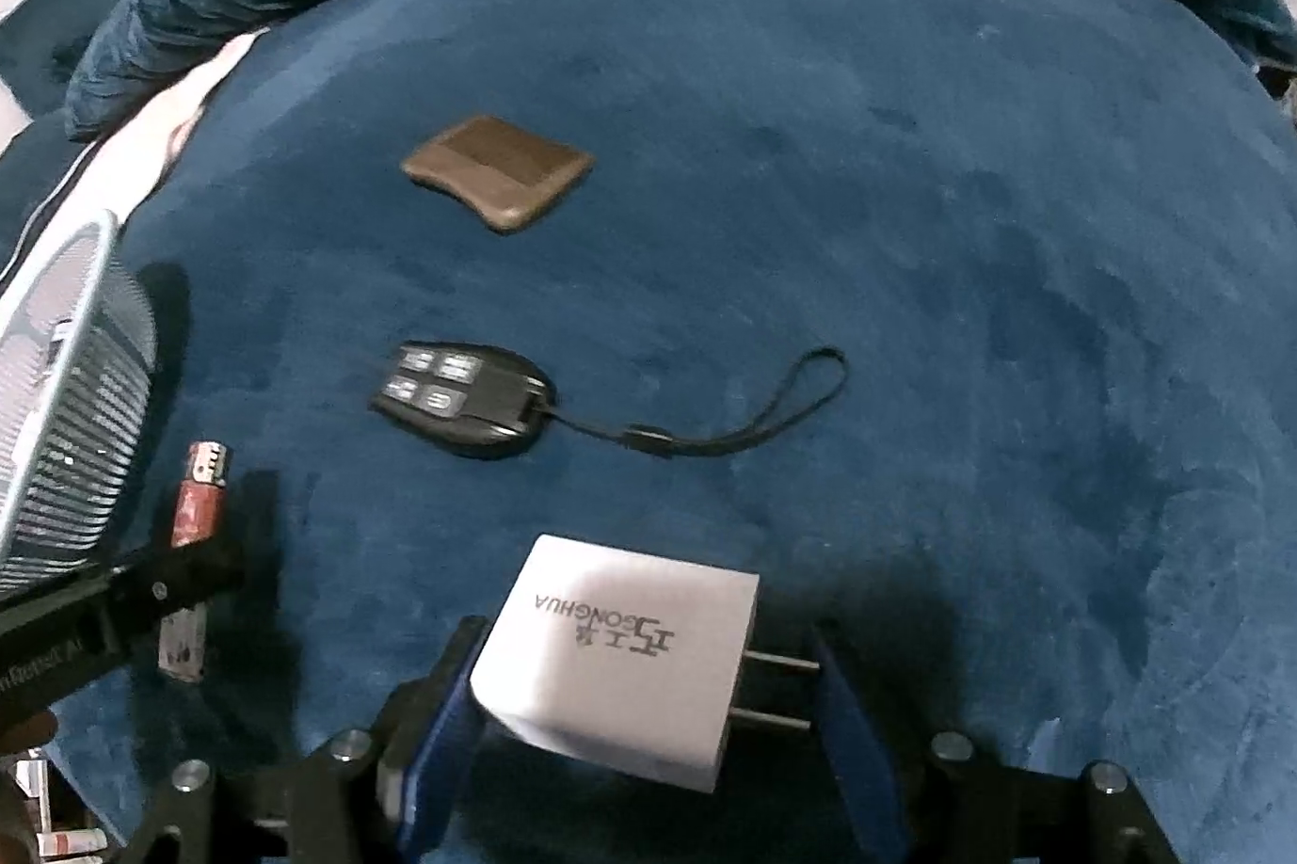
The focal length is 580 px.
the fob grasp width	35 millimetres.
